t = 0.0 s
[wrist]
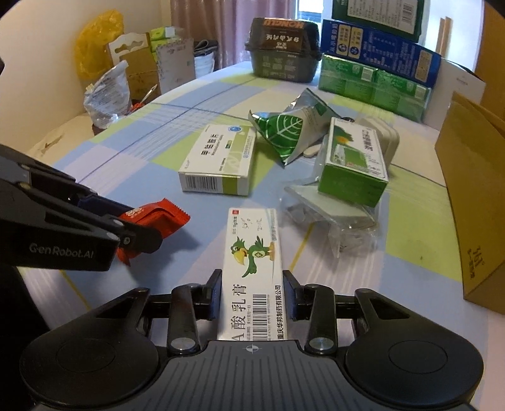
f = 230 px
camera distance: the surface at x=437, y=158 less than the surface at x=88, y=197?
no

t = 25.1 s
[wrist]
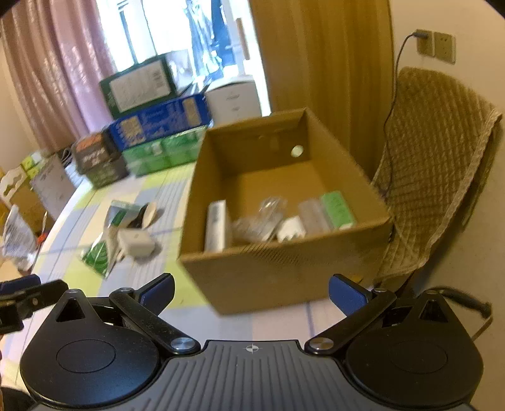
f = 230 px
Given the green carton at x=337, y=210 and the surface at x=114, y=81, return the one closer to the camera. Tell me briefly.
Should be the green carton at x=337, y=210.

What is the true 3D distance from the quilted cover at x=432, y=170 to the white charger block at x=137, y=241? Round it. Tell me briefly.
Looks like 77 cm.

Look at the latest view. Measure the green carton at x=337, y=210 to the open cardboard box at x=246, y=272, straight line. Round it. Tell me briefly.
The distance is about 17 cm.

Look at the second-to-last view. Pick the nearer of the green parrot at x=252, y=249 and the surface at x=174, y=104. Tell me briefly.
That's the green parrot at x=252, y=249.

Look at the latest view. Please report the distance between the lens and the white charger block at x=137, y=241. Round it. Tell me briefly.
I'd estimate 39 cm.

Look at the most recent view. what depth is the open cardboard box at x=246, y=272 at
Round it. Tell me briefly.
That's 23 cm.

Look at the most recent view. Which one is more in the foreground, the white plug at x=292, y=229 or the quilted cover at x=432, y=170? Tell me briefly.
It looks like the white plug is nearer.

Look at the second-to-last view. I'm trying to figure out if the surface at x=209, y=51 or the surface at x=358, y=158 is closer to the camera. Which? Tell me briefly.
Should be the surface at x=358, y=158.

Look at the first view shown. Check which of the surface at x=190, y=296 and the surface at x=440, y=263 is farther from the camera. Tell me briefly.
The surface at x=440, y=263, I'd say.

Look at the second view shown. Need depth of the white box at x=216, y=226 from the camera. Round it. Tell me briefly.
About 32 cm from the camera.

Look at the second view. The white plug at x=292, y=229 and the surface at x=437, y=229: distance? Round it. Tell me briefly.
My estimate is 51 cm.

